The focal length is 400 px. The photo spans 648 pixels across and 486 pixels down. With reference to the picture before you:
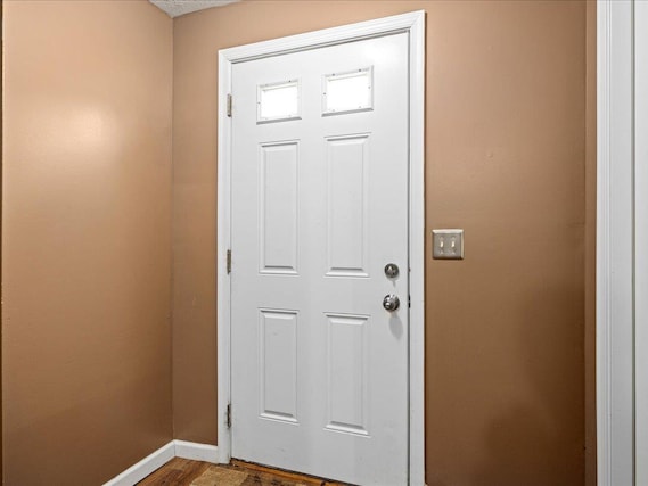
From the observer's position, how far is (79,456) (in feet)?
5.61

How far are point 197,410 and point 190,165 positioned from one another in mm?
1287

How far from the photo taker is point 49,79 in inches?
63.6

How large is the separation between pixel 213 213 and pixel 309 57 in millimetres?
903

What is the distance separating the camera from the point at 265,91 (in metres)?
2.02

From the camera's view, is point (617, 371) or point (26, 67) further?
point (26, 67)

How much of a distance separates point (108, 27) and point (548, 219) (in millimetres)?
2077

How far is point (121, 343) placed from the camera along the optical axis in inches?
75.8

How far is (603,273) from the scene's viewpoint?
128 centimetres

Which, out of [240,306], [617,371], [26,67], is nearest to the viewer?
[617,371]

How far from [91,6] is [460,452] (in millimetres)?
2475

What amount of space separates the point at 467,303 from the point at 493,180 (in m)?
0.52

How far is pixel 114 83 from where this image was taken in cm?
190

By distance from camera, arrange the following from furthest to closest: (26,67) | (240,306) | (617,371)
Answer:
(240,306) > (26,67) > (617,371)

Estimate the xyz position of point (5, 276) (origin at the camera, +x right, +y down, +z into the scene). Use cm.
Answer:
(-112, 12, 146)

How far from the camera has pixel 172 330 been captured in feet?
7.25

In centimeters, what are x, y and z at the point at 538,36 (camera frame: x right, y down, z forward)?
(85, -82, 158)

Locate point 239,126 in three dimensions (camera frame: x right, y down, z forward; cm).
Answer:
(-42, -59, 205)

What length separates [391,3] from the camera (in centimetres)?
178

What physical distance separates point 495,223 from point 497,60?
26.3 inches

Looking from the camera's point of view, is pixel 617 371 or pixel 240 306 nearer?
pixel 617 371

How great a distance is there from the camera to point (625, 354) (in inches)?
47.9
